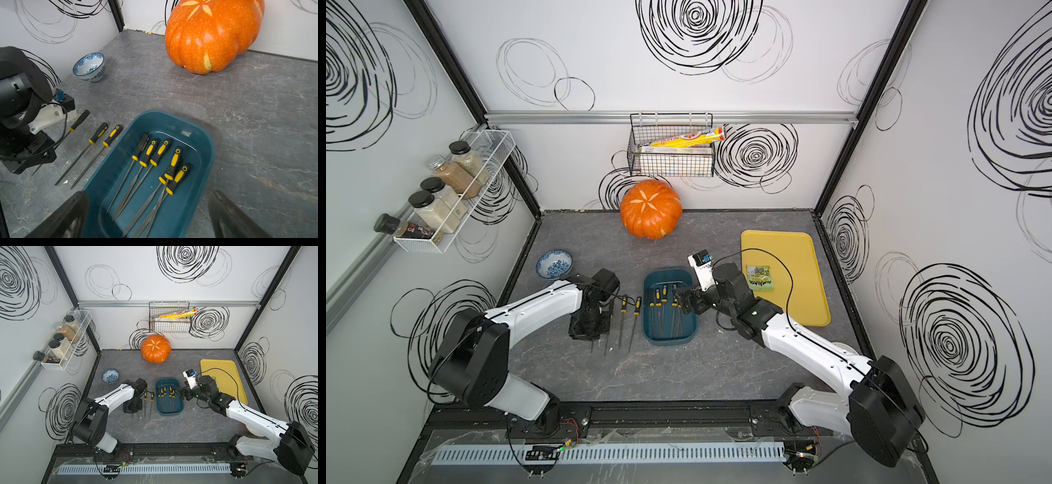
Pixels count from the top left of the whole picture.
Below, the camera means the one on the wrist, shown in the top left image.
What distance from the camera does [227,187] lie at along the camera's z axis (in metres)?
0.254

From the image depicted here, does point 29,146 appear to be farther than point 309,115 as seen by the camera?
No

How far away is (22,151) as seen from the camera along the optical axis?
0.696ft

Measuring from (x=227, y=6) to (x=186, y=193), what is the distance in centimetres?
35.7

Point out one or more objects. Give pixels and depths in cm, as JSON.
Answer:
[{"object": "teal storage box", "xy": [204, 150], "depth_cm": 26.4}]

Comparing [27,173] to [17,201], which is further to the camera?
[27,173]

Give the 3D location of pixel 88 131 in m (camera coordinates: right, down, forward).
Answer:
(-0.200, 0.034, 0.375)

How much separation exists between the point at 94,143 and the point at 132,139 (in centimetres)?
12.6

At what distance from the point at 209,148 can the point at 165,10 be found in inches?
21.34

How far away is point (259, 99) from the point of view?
1.116 ft

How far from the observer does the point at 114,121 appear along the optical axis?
38.0 centimetres

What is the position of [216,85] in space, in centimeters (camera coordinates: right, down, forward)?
(15.3, -8.4, 38.5)

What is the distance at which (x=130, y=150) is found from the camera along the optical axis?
0.295 metres

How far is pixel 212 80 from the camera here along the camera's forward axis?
398 millimetres

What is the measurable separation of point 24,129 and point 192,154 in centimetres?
30.7

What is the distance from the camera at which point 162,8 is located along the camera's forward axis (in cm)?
54.6

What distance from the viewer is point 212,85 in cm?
38.9
